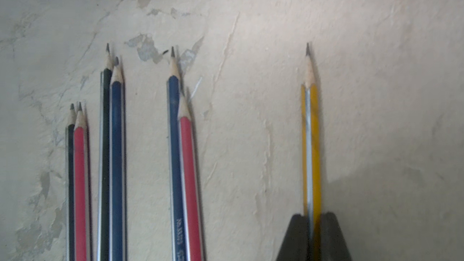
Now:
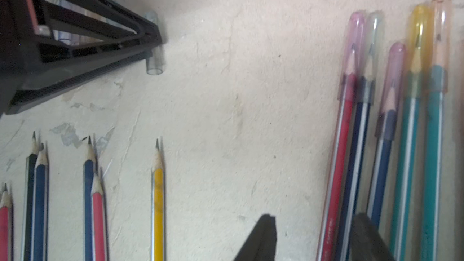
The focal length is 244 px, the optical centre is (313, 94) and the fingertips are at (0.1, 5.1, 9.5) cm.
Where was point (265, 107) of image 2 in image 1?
out of view
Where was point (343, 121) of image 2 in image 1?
out of view
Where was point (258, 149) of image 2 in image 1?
[444, 64]
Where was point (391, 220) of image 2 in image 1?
out of view
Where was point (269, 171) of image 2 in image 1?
out of view
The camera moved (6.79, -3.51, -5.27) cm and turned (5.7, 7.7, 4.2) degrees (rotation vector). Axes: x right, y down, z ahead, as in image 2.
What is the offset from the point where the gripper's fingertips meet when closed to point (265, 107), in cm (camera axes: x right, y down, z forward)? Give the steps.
Same point in image 1: out of view, so can't triangulate
Depth by eye ≈ 15.1 cm
Right of the camera = (x - centre x) × depth / focal length = (265 - 313) × 15.1 / 244 = -3.0 cm
Down from the camera = (y - centre y) × depth / focal length = (107 - 94) × 15.1 / 244 = 0.8 cm
From the fingertips = (right, down, depth) - fingertips = (-3.0, 0.8, 15.1) - (0.1, 5.1, 9.5) = (-3.1, -4.3, 5.6) cm
Would the fingertips close on that exact spot? no
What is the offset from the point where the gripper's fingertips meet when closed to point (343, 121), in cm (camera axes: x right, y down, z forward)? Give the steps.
Same point in image 1: out of view, so can't triangulate
Depth by eye ≈ 13.0 cm
Right of the camera = (x - centre x) × depth / focal length = (343 - 313) × 13.0 / 244 = 1.6 cm
Down from the camera = (y - centre y) × depth / focal length = (121 - 94) × 13.0 / 244 = 1.4 cm
From the fingertips = (right, down, depth) - fingertips = (1.6, 1.4, 13.0) - (0.1, 5.1, 9.5) = (1.5, -3.7, 3.5) cm
Would the fingertips close on that exact spot? no
